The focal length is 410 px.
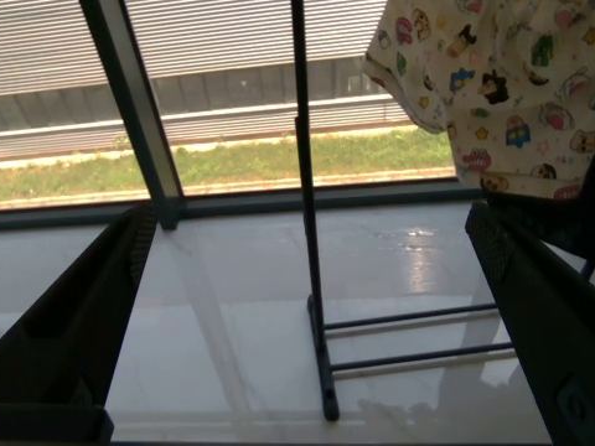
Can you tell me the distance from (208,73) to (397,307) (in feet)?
2.623

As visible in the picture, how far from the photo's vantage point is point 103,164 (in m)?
1.263

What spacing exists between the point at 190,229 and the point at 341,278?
456 mm

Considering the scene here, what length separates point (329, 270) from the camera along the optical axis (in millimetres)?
1068

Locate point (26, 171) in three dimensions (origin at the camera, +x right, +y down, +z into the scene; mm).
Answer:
(-889, -169, 1271)

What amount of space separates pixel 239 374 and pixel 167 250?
0.412 m

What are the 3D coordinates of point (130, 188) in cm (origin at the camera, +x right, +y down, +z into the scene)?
(-55.5, -11.3, 131.2)

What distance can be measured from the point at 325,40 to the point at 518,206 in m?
0.629

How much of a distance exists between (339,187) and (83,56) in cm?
80.2

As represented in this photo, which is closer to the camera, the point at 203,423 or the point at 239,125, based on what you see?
the point at 203,423

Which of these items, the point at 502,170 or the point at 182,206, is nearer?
the point at 502,170

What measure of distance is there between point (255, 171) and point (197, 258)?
0.379 meters

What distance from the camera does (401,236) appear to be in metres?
1.126

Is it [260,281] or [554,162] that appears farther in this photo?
[260,281]

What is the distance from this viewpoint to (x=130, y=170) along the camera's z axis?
4.214 feet

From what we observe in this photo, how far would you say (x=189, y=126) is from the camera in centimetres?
120.8

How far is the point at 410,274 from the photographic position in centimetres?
105.0

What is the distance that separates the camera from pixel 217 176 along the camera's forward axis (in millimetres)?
1322

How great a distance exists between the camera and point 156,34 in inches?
40.76

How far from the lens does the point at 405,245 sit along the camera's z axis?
43.44 inches

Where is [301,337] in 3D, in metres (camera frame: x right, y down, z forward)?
(0.009, 0.267, 0.941)
